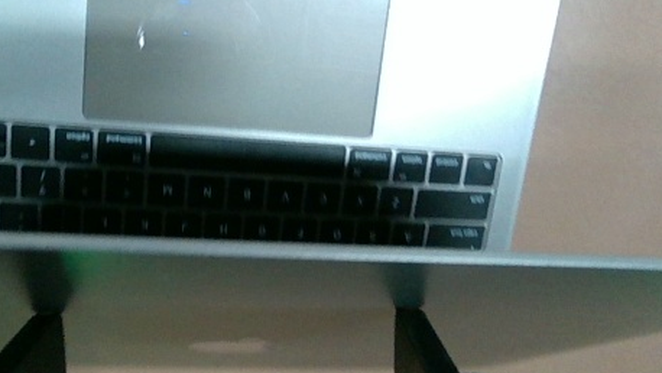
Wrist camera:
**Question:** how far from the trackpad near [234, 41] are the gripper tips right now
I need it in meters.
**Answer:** 0.130 m.

